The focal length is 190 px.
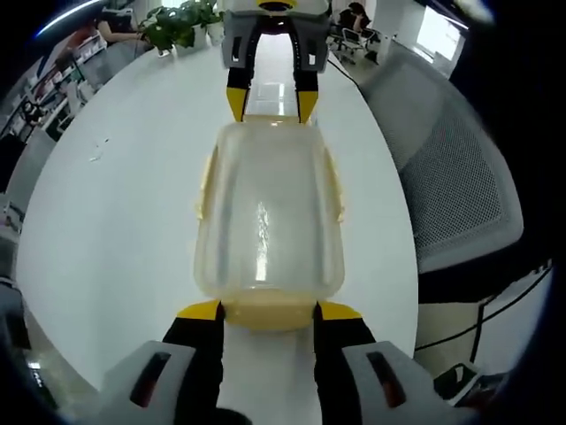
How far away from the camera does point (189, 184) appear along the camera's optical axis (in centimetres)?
23.1

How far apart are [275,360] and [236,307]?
0.10m

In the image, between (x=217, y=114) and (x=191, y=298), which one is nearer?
(x=191, y=298)

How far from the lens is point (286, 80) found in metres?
0.35

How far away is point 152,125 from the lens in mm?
288

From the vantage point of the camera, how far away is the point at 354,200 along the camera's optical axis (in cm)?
22.8

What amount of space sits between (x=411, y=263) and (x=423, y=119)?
0.26 meters

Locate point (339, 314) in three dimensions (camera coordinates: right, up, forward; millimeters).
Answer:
(33, -53, 86)

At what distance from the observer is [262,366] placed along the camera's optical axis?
14.8 cm

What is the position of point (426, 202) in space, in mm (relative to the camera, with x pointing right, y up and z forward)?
(231, 19, 222)

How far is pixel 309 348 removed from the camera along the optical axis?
15.8cm

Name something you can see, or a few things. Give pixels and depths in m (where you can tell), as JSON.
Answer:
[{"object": "end latch", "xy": [270, 318], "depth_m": 0.111}, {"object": "white table", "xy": [124, 220], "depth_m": 0.207}, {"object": "clear plastic food container", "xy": [268, 218]}, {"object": "grey mesh office chair", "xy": [455, 176]}, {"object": "potted plant", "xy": [177, 24]}]

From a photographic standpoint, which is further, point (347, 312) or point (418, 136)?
point (418, 136)

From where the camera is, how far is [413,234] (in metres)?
0.23

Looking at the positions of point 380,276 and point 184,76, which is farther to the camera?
point 184,76

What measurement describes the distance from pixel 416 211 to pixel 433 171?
0.07 metres

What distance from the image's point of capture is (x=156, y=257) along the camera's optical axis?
0.19 meters

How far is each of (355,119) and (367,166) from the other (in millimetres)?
120
